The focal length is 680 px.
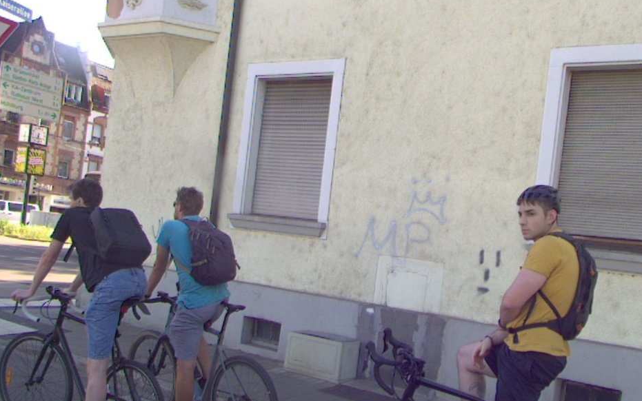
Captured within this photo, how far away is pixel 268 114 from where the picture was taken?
9110 mm

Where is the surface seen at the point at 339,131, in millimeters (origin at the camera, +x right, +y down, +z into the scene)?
(242, -789, 8220)

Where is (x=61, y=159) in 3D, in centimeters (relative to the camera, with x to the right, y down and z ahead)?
(-2439, -360, 6686)

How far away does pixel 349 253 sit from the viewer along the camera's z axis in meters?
7.94

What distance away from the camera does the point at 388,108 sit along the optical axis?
7832 mm

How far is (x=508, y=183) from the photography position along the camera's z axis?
693cm

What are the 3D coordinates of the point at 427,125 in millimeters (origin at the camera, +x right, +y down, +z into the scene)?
(1182, -792, 7528)

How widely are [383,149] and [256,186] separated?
2.04 metres

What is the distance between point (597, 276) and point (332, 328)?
481 centimetres

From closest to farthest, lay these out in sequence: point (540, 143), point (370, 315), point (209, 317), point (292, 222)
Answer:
point (209, 317) < point (540, 143) < point (370, 315) < point (292, 222)

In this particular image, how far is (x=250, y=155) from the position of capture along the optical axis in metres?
9.04

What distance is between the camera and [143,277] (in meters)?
4.52

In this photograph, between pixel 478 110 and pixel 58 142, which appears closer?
pixel 478 110

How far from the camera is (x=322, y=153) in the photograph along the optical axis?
8.52m

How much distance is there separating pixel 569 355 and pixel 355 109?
16.6 feet

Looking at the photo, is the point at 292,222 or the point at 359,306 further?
the point at 292,222

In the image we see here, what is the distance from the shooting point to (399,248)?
24.7 ft

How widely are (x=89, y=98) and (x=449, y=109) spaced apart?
66.8 m

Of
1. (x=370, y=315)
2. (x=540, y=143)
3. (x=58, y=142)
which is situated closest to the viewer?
(x=540, y=143)

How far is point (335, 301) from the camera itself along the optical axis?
25.9ft

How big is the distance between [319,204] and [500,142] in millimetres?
2411

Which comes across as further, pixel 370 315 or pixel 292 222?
pixel 292 222

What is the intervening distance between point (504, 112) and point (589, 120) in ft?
2.76
